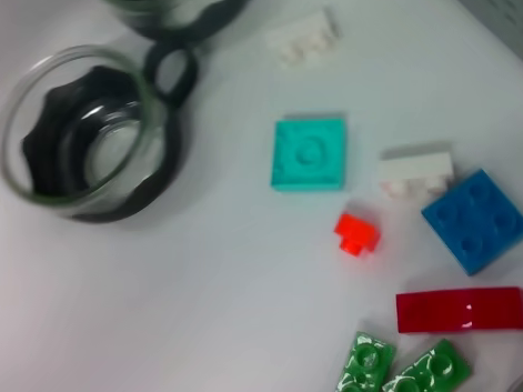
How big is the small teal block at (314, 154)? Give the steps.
True size ≈ 3.3 cm
Endpoints: (274, 154), (344, 154)
Size in the image = 344 − 274 = 70 px
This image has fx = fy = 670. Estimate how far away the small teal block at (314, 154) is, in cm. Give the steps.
Depth = focal length × true size / size in the image = 670 × 3.3 / 70 = 31.6 cm
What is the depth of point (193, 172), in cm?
32.9
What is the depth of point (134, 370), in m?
0.301
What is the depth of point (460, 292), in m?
0.267
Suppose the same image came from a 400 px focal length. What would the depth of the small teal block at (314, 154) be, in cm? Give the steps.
Depth = focal length × true size / size in the image = 400 × 3.3 / 70 = 18.9 cm
